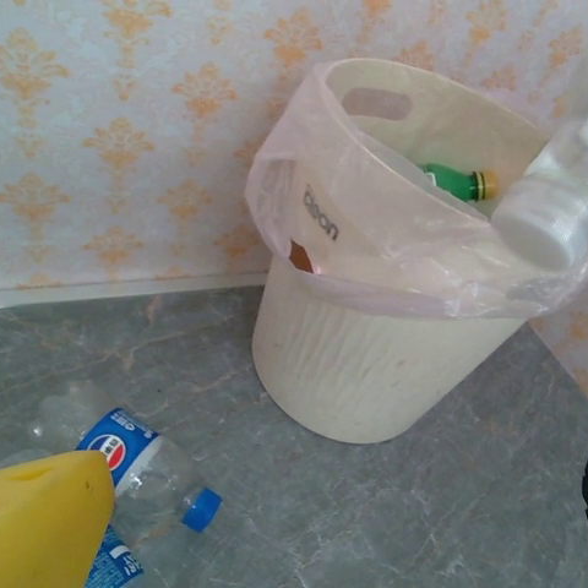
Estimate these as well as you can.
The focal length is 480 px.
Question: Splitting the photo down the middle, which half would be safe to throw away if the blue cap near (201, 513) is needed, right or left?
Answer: right

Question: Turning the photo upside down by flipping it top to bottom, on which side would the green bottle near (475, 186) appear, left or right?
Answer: right

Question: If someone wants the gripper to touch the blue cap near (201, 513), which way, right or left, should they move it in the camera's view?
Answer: left

